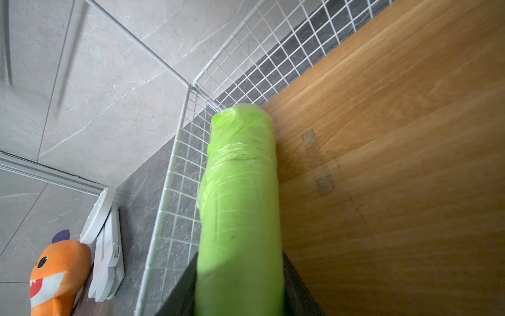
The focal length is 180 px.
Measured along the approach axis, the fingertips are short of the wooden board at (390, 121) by 3.8 centimeters.
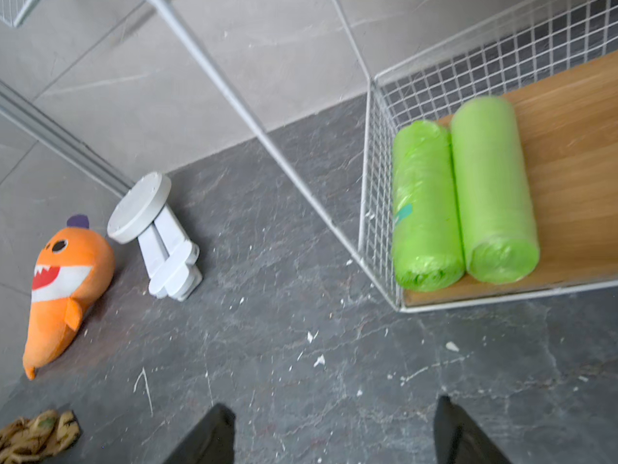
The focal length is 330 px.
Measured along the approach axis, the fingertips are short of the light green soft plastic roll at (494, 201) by 13.0 centimeters.
